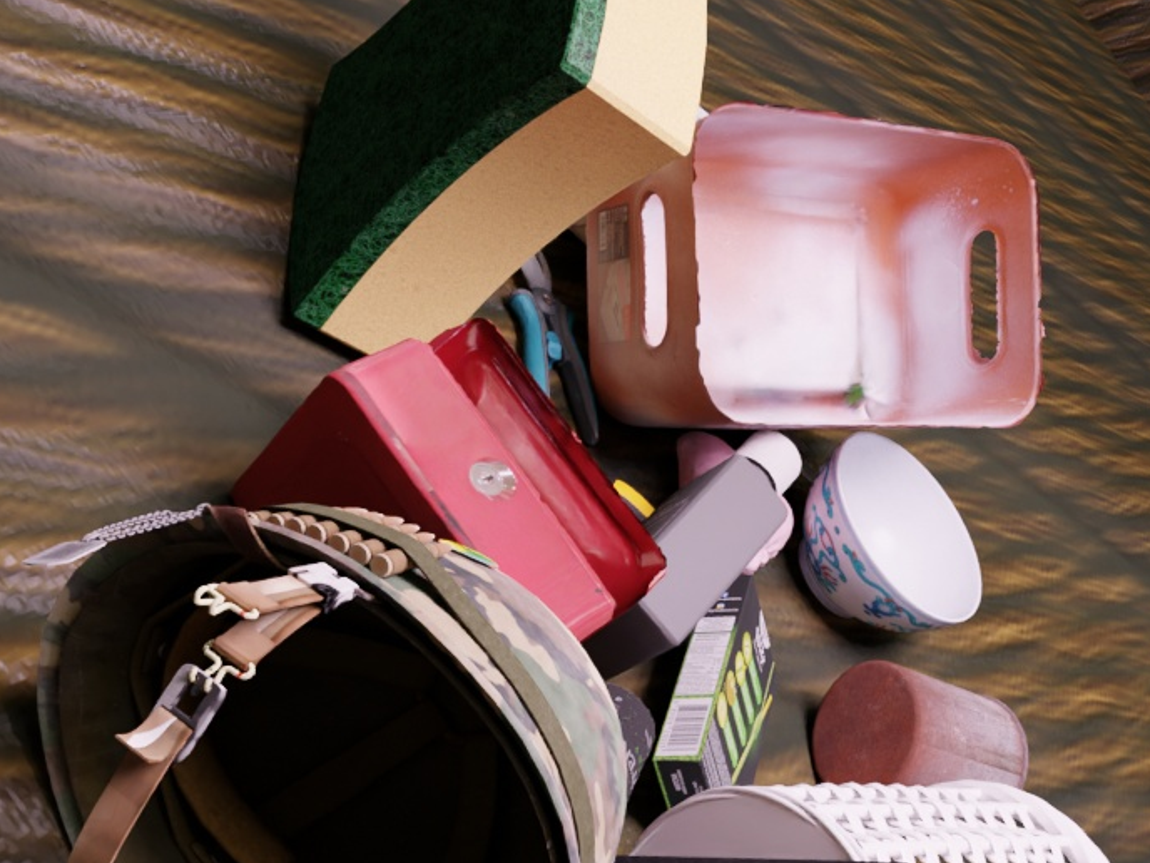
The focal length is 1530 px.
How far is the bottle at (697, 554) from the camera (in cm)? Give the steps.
Opposite edges: (587, 651), (800, 454)
Actual size ≈ 15.9 cm
Size in the image = √((800 − 587)² + (651 − 454)²) = 290 px
Depth = focal length × actual size ÷ size in the image = 1530 × 15.9 ÷ 290 = 83.9 cm
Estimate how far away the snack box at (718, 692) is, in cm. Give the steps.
Opposite edges: (748, 576), (696, 794)
Actual size ≈ 12.2 cm
Size in the image = √((748 − 696)² + (794 − 576)²) = 224 px
Depth = focal length × actual size ÷ size in the image = 1530 × 12.2 ÷ 224 = 83.3 cm
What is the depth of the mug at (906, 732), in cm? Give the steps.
Opposite edges: (810, 732), (1027, 738)
Actual size ≈ 13.5 cm
Size in the image = √((1027 − 810)² + (738 − 732)²) = 217 px
Depth = focal length × actual size ÷ size in the image = 1530 × 13.5 ÷ 217 = 95.2 cm
